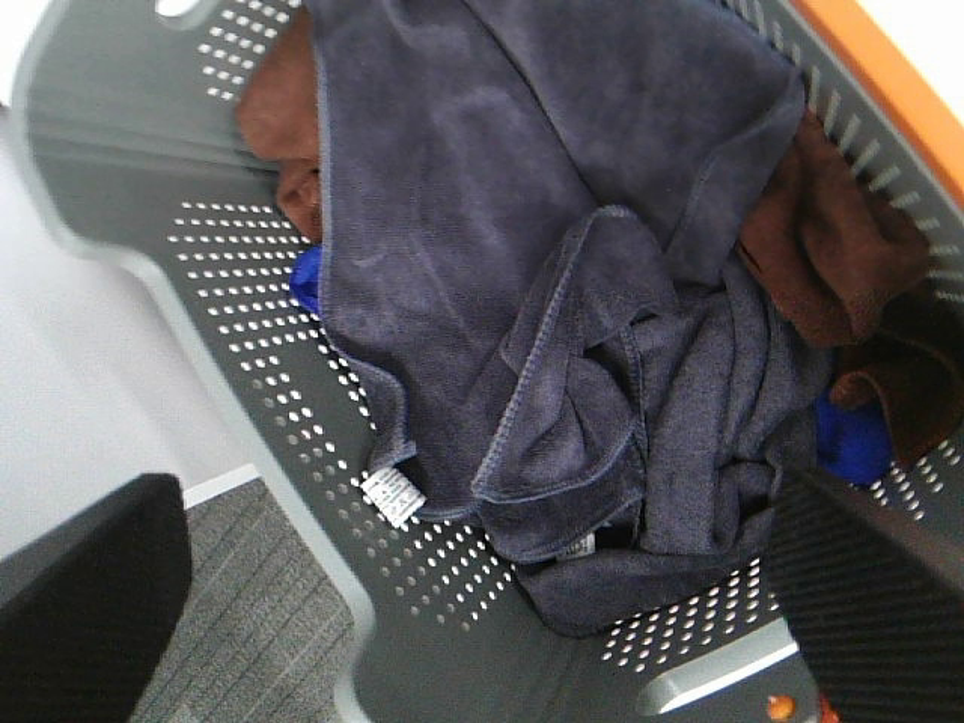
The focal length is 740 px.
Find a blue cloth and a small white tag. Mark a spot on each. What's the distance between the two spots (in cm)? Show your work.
Blue cloth: pixel (854, 451), depth ≈ 31.2 cm
Small white tag: pixel (396, 497), depth ≈ 34.1 cm
Offset in the image plane ≈ 19.6 cm
Depth offset = 34.1 - 31.2 = 2.9 cm
Total distance = √(offset in the image plane² + depth offset²) = √(19.6² + 2.9²) = 19.8 cm
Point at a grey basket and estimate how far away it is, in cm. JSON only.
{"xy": [145, 179], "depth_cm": 37.0}
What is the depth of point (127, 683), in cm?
10.2
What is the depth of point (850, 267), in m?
0.277
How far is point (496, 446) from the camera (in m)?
0.305
